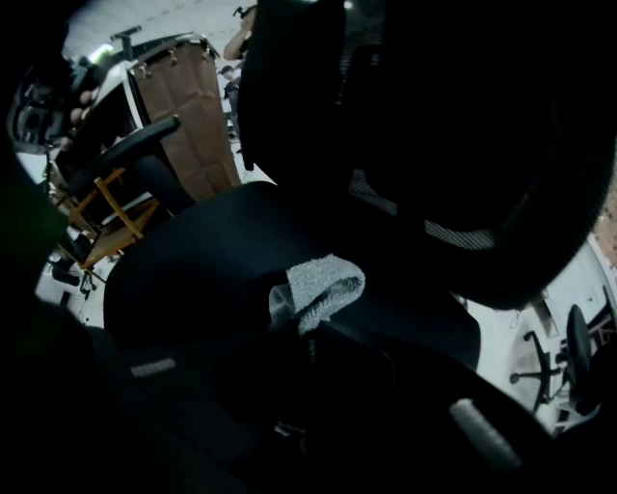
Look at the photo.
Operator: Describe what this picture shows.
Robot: A wrist or gripper camera looks down at a folded grey cloth on a dark chair seat, with a wooden-framed chair, brown hanging material and another wheeled chair in the bright room behind.
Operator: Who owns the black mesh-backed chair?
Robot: The photo can't tell us who owns the chair.
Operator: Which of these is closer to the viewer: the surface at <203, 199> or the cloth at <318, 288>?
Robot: the cloth at <318, 288>
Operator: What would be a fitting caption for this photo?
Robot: A crumpled grey cloth resting on a black office chair.
